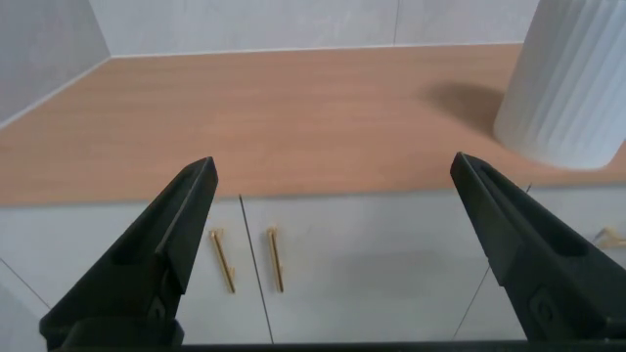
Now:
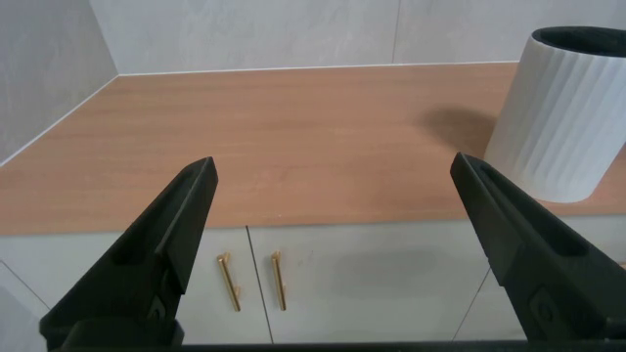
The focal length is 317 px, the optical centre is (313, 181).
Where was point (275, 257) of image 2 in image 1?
[271, 231]
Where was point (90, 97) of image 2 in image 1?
[81, 77]
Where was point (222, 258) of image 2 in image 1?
[215, 233]
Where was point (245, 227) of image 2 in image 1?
[239, 197]
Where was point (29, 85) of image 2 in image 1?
[14, 59]
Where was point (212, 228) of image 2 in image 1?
hidden
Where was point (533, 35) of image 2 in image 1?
out of view
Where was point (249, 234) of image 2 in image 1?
[243, 205]
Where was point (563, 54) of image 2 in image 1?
[584, 1]
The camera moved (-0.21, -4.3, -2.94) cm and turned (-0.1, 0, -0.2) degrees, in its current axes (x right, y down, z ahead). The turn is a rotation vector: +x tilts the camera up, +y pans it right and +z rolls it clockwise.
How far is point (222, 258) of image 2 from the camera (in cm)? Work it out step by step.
Match in image 1: (215, 233)
Lens distortion: small
Without the rotation = (215, 233) rotated by (0.1, 0, 0.2) degrees = (215, 232)
Disparity in y = 232 - 258 = -26 px
Pixels from centre = 232 - 181 = 51 px
Depth = (focal length * move down - pixels from centre * move ahead) / disparity = (317 * (-4.3) - 51 * (-2.94)) / (-26) = (-1363.1 - (-149.94)) / (-26) = -1213.16 / (-26) = 46.7 cm
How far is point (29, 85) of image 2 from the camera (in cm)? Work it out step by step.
Match in image 1: (14, 59)
Lens distortion: too large to triangulate
Depth by eye: about 61.9 cm
